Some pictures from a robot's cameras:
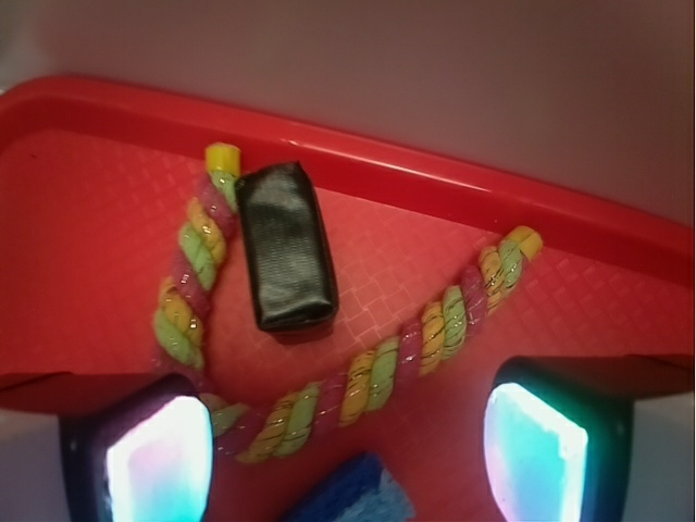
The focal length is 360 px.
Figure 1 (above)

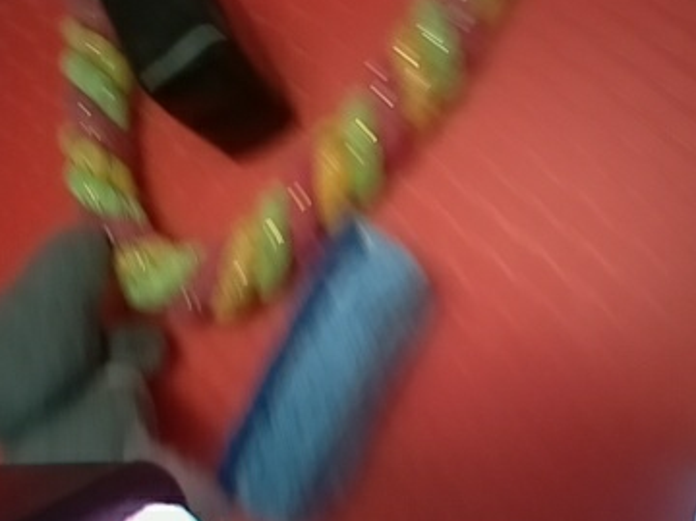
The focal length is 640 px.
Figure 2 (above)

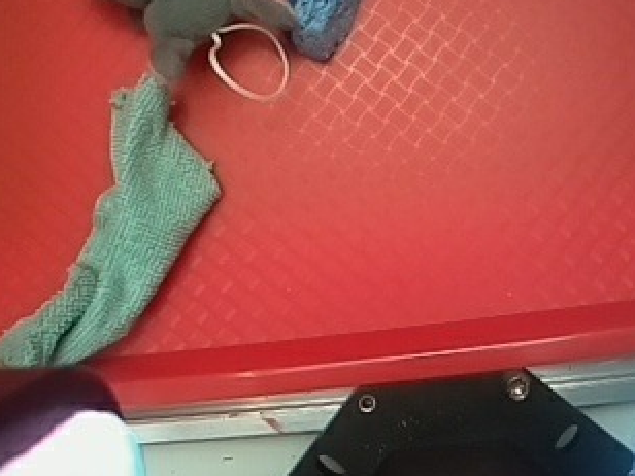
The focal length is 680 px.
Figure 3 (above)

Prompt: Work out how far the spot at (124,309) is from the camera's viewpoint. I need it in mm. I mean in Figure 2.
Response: 192 mm

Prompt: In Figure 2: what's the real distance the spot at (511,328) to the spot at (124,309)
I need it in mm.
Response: 112 mm

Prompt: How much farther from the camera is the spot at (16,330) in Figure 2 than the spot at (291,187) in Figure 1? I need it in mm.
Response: 39 mm

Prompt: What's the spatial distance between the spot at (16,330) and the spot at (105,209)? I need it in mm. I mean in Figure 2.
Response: 42 mm

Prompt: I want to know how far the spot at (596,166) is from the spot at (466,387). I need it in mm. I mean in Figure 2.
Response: 70 mm

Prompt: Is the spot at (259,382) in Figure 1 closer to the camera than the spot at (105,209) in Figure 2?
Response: yep

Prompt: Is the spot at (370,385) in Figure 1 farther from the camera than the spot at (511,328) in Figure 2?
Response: nope

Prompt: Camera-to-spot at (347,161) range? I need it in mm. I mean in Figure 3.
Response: 300 mm

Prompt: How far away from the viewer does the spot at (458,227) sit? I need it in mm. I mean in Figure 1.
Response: 171 mm

